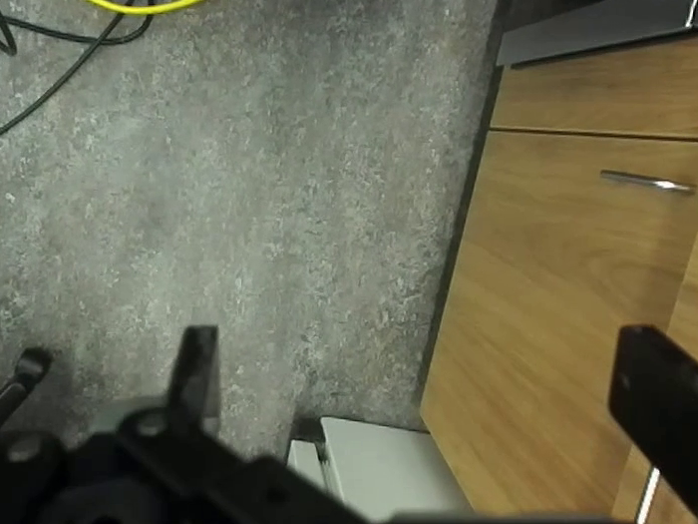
distance the point at (642, 136) and the point at (176, 122)
Answer in cm. Answer: 73.7
which one closer to camera, the point at (523, 426) or the point at (292, 127)? Answer: point at (523, 426)
what is distance of the point at (642, 136) to the camera
Answer in cm. Answer: 68.4
Find the real distance, not the image one, between the point at (292, 127) and the point at (349, 223). Answer in cm. Answer: 18.4
Tell me the distance from the viewpoint to the point at (176, 122). Answer in cm. Answer: 117.2
Distance of the point at (349, 223) from the lens? Answer in cm. Answer: 122.5
how far away is the point at (435, 258) from the camera in this shot
Answer in cm. Answer: 124.4
